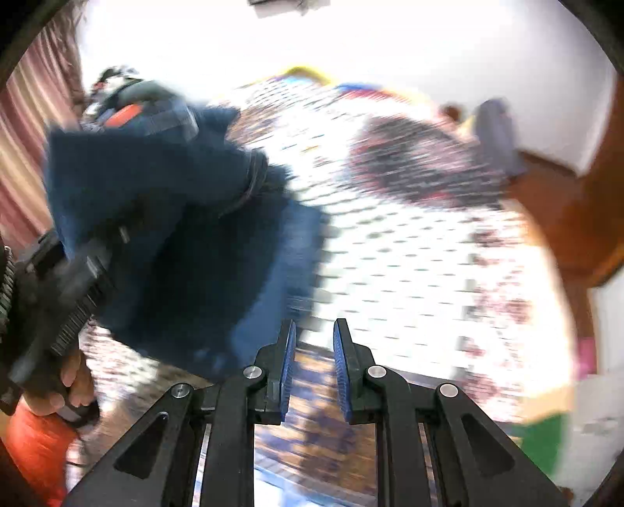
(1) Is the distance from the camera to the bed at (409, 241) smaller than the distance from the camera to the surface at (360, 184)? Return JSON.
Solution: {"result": true}
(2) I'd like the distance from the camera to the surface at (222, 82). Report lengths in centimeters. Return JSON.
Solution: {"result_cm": 111.5}
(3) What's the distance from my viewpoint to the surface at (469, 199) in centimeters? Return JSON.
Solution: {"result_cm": 26.6}
